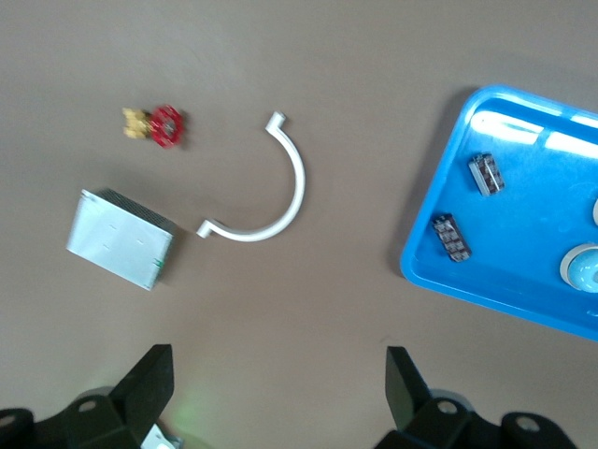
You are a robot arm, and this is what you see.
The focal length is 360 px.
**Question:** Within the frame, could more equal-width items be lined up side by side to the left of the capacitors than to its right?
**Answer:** yes

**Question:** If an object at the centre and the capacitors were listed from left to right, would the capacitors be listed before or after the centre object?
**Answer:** after

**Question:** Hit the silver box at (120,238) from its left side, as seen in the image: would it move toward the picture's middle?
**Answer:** yes

